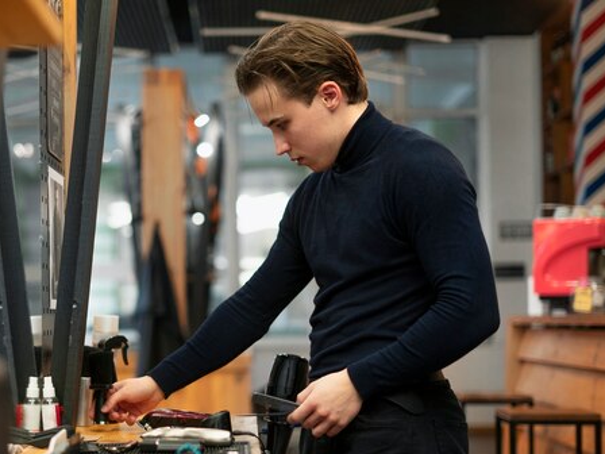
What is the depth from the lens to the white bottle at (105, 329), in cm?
247.5
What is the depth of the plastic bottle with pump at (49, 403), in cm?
198.0
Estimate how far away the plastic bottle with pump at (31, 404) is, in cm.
197.3
